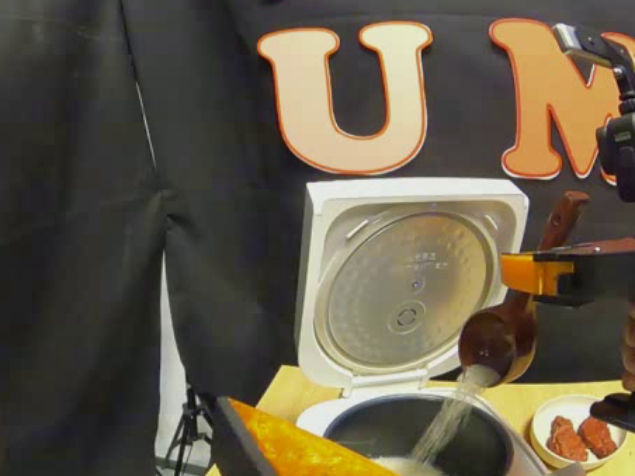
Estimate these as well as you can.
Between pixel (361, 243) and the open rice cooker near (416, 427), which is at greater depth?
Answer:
the open rice cooker near (416, 427)
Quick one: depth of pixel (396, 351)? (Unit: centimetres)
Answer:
50.2 cm
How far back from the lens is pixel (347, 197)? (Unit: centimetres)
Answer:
39.5 cm
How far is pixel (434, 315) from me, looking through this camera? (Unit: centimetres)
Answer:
48.7 cm
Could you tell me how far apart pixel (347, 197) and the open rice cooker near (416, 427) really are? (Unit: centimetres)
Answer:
31.9 cm
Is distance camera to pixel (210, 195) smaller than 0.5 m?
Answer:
no
